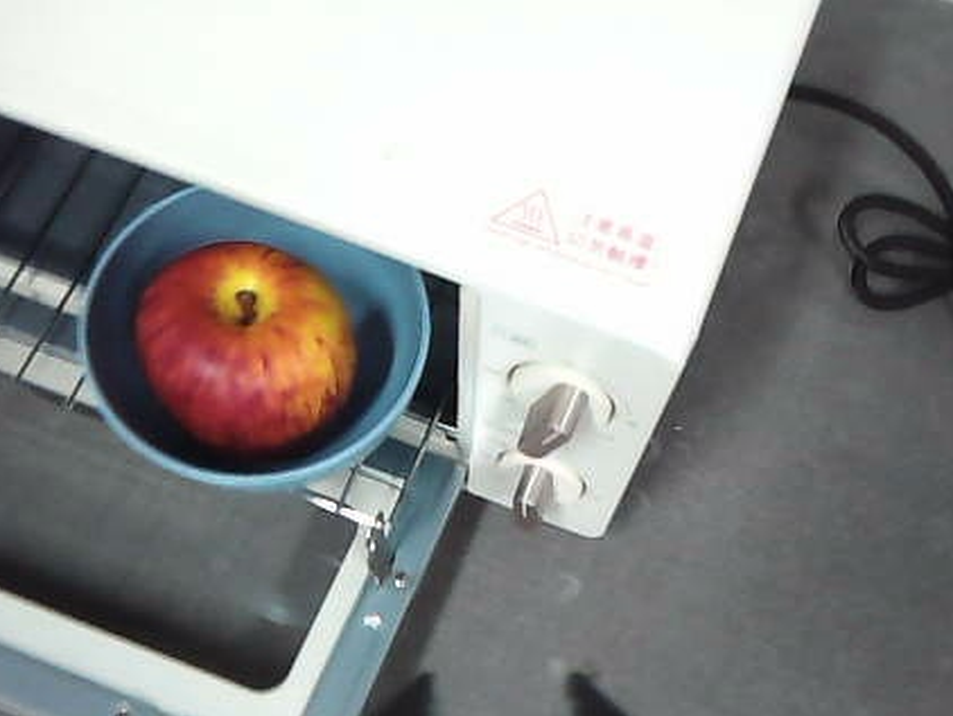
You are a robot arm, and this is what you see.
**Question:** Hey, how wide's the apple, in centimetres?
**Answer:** ~7.0 cm.

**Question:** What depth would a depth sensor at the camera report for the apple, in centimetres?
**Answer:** ~33.2 cm.

